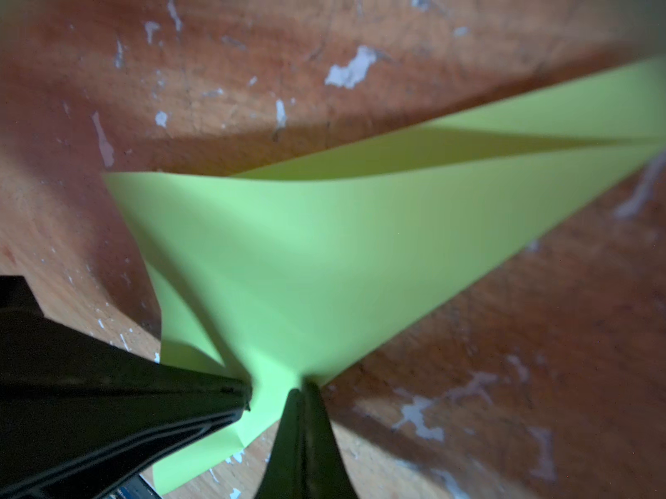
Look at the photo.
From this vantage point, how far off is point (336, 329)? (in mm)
approximately 83mm
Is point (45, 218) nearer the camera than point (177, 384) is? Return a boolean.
false
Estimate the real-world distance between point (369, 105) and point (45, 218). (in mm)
approximately 189mm
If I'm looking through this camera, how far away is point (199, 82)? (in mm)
approximately 76mm
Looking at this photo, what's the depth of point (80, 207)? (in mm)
approximately 123mm
